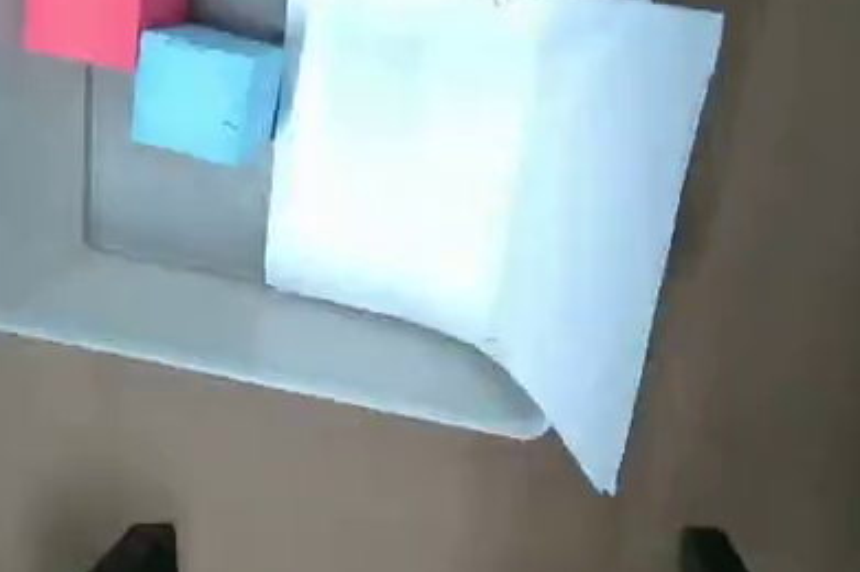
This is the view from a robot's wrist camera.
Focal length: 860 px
Query: Does the blue block near (207, 84) span more than 15 cm in width? Write 1 for yes and 0 for no.
Result: 0
Query: Which side of the blue block near (207, 84) is the paper near (482, 150) on in the image, left or right?
Result: right
